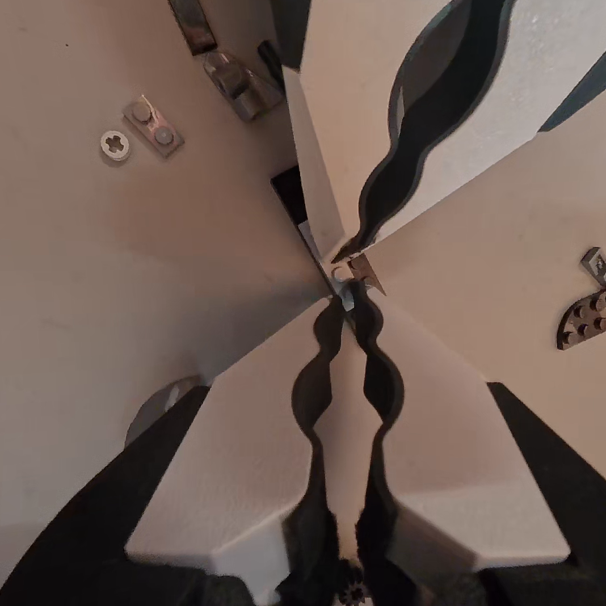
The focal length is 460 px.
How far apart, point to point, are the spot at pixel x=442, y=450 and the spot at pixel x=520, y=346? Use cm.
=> 11.5 cm
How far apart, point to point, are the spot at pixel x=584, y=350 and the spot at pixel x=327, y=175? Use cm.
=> 14.0 cm
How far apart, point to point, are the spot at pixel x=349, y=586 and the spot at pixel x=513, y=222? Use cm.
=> 14.8 cm
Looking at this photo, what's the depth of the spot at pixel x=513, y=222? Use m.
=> 0.169 m
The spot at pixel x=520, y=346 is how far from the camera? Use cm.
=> 17.2 cm
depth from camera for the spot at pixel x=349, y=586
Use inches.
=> 6.2 in
